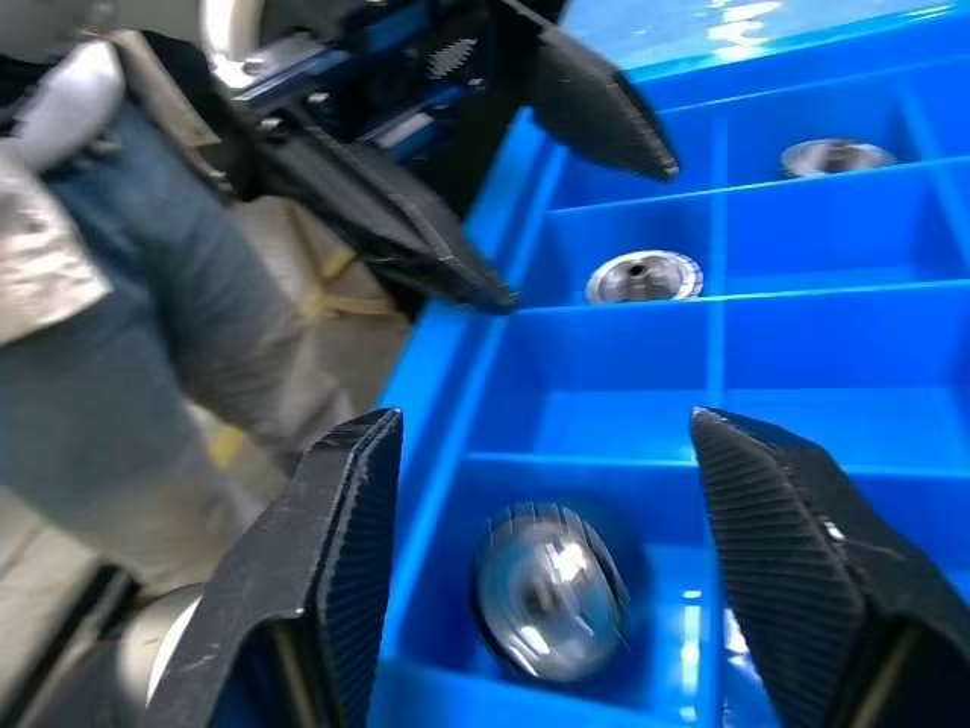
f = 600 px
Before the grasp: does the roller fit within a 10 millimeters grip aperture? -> no
